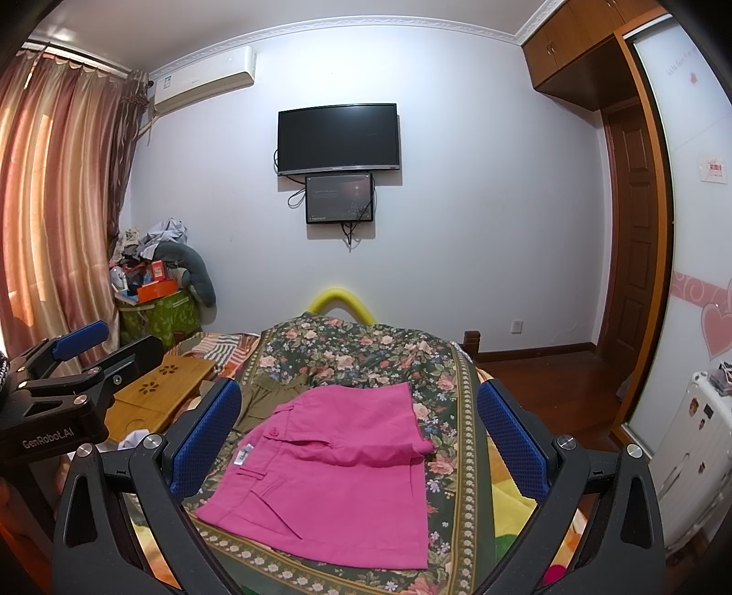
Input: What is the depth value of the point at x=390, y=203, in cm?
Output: 160.7 centimetres.
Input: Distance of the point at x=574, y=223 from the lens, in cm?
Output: 156.9 centimetres.
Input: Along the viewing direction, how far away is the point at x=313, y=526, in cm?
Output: 28.2 centimetres.
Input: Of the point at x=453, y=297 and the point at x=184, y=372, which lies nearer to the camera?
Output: The point at x=184, y=372.
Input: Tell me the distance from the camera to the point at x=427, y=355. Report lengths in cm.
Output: 79.3 centimetres.
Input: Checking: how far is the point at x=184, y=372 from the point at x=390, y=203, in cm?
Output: 138.9 centimetres.
